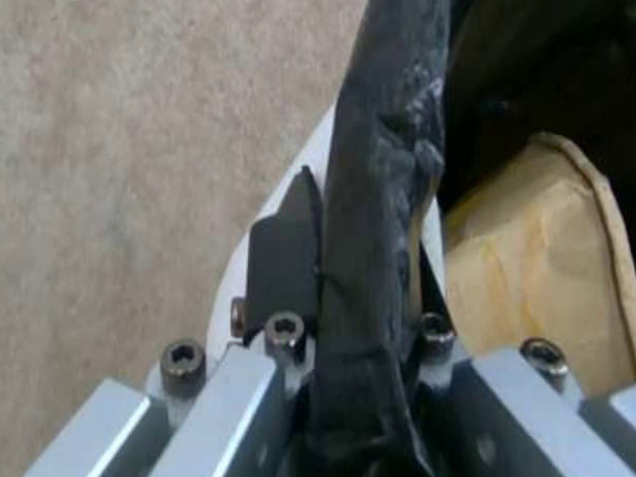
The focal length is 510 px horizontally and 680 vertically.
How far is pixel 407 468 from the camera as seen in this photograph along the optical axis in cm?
8.6

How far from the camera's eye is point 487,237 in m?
0.220

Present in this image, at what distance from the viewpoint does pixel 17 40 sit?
51.1cm

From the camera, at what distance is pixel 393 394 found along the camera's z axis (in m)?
0.088

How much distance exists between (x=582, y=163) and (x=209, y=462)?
0.184m

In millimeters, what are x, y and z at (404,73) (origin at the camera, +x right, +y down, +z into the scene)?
(18, -26, 107)

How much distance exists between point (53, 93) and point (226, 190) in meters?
0.198

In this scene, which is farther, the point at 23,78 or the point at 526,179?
the point at 23,78

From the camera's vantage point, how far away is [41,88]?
1.678 feet

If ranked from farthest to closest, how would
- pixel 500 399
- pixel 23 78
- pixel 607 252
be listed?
1. pixel 23 78
2. pixel 607 252
3. pixel 500 399

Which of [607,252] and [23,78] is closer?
[607,252]

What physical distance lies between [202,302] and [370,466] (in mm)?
443

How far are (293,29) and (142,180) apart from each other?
9.43 inches

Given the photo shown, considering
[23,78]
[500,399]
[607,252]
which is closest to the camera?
[500,399]

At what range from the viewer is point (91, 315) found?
476mm

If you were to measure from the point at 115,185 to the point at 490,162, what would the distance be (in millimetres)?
408

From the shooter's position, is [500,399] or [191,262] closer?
[500,399]

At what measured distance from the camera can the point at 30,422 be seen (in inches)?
16.90

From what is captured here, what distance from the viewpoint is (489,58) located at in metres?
0.186

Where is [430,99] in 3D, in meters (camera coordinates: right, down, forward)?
(0.023, -0.022, 0.107)

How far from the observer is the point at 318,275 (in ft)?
0.345

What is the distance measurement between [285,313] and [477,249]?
139mm

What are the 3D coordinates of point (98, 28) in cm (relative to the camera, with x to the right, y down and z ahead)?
(-24.6, -17.7, 54.9)
